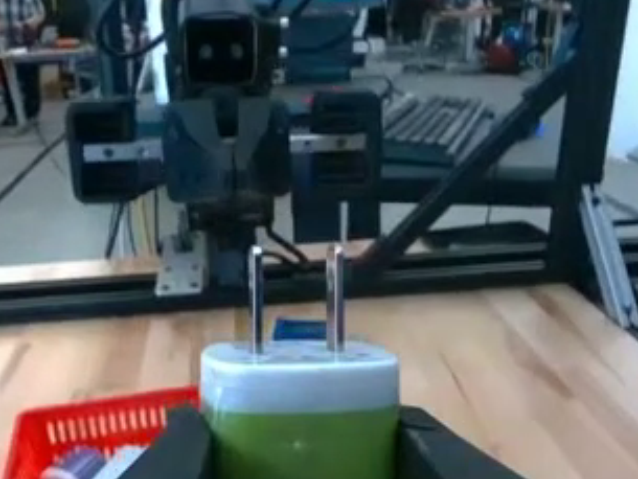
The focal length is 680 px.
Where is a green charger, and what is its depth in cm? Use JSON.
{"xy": [298, 467], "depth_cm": 9.0}
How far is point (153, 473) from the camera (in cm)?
8.0
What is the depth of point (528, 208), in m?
0.938
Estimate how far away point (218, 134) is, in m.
0.405
